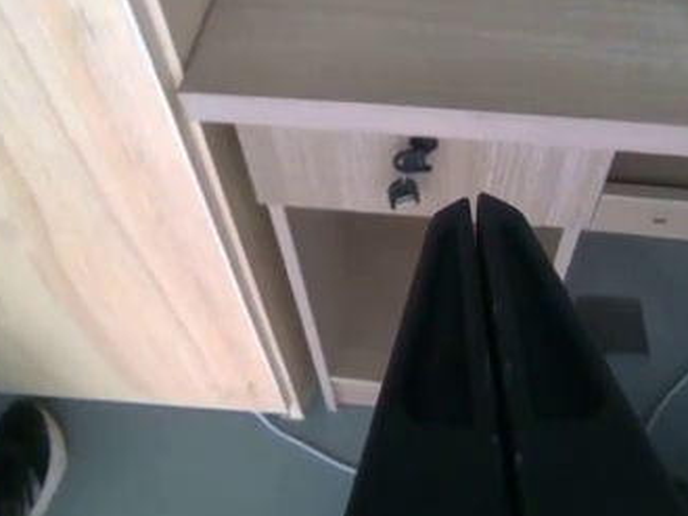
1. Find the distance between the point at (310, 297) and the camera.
Approx. 81.0 centimetres.
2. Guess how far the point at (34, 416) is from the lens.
Approx. 111.4 centimetres.
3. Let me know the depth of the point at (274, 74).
Approx. 50.5 centimetres.
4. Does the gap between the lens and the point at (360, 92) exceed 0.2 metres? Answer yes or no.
Yes.
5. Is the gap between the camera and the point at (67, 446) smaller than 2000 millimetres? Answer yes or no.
Yes.
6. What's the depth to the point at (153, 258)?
Approx. 70.0 centimetres.
